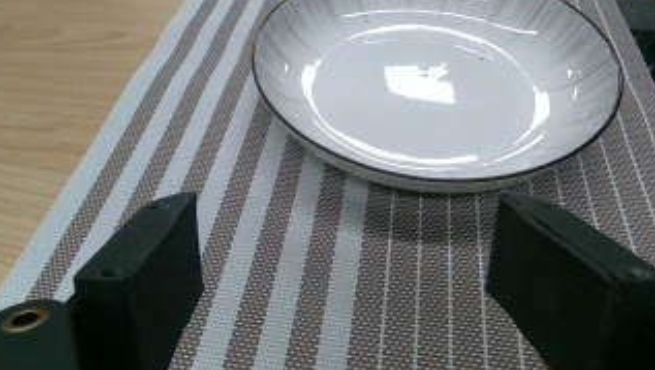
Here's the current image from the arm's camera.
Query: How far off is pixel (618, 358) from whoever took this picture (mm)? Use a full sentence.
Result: The distance from the camera to pixel (618, 358) is 66 millimeters.
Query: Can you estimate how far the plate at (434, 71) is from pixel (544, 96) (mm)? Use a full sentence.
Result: Going straight from pixel (544, 96) to the plate at (434, 71) covers 60 millimeters.
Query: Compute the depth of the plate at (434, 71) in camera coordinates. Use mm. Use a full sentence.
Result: The picture puts the plate at (434, 71) at a depth of 263 millimeters.
